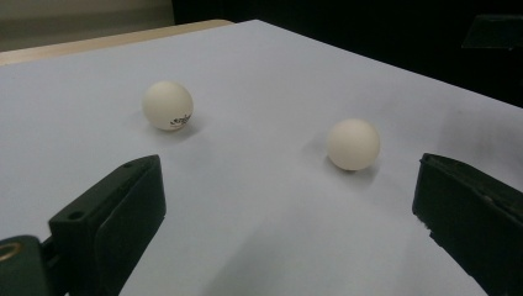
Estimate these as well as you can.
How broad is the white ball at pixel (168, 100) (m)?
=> 0.037 metres
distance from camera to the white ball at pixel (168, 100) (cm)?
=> Maybe 20.5 centimetres.
